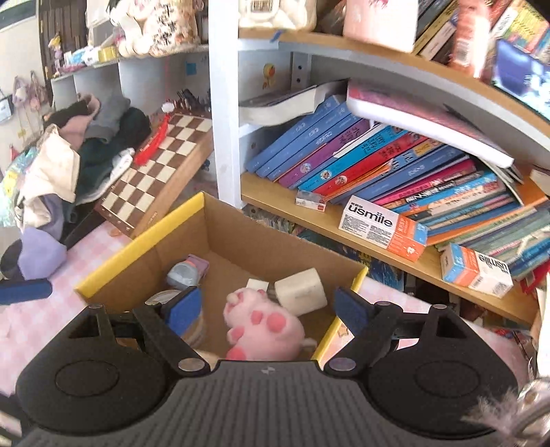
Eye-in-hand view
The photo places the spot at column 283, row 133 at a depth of 47.4 centimetres.
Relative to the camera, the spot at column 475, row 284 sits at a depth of 30.8 centimetres.
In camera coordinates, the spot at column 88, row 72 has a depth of 66.5 centimetres.
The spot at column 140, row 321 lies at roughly 7.4 centimetres from the camera.
